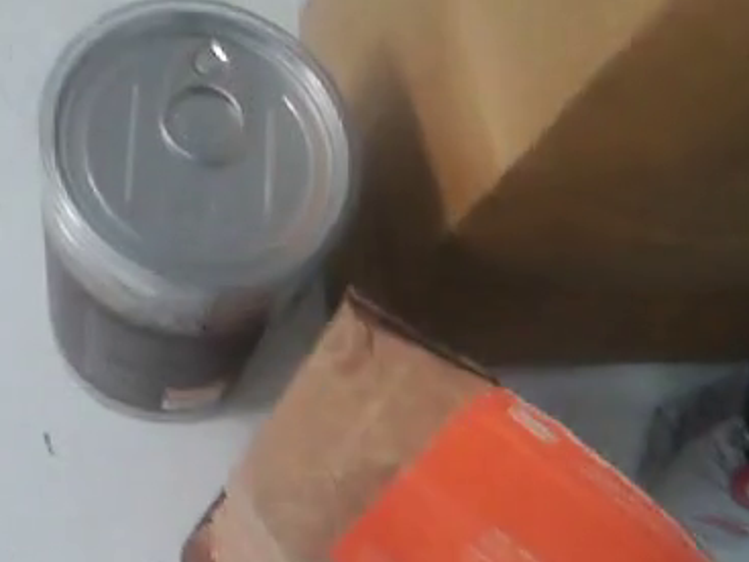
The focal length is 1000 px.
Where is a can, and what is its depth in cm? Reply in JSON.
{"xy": [200, 157], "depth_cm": 24.0}
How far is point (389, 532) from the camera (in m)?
0.23
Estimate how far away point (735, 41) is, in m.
0.16
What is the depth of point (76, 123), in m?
0.23
